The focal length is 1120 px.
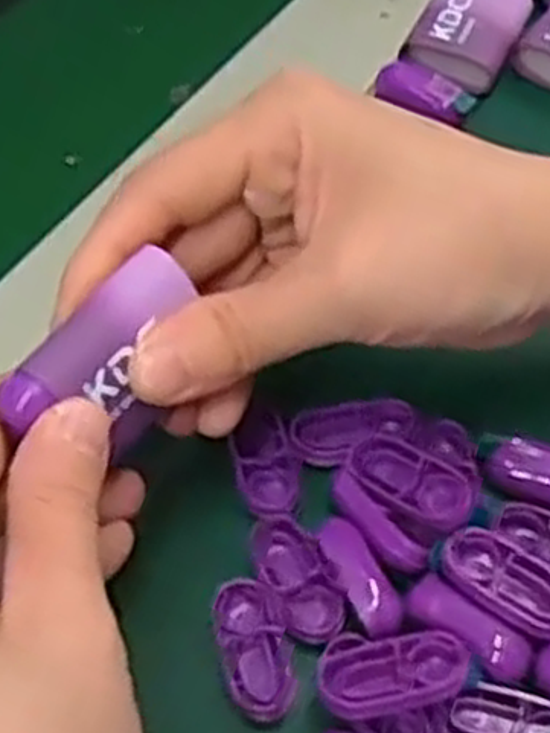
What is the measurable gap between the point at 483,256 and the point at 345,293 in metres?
0.032

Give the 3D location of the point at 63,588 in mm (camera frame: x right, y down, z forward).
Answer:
(-39, 41, 213)

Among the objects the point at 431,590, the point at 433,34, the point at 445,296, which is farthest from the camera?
the point at 433,34

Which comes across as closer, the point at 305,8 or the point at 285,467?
the point at 285,467

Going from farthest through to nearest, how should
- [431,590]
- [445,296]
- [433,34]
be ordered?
[433,34], [431,590], [445,296]

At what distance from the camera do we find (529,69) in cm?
37.9

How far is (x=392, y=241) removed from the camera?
24.1 centimetres

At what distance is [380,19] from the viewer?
402 mm

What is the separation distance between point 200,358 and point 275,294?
2.2 centimetres

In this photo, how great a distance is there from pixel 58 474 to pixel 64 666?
0.137 ft

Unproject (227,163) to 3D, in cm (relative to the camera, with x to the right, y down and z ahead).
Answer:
(-1.1, -4.6, 25.3)

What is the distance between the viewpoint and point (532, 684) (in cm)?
26.2

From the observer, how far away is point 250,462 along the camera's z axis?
0.975 feet

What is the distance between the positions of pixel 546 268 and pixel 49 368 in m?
0.112

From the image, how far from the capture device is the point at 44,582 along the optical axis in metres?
0.212

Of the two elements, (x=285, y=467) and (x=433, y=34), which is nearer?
(x=285, y=467)

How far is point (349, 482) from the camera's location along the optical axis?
0.950 ft

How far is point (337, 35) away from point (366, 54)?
0.012 m

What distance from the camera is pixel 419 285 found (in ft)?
0.794

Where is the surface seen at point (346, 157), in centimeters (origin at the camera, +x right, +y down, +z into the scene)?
(1.6, -4.7, 24.9)

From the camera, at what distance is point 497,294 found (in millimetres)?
246

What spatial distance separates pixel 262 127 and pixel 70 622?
0.115 m

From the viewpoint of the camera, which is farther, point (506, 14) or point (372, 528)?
point (506, 14)
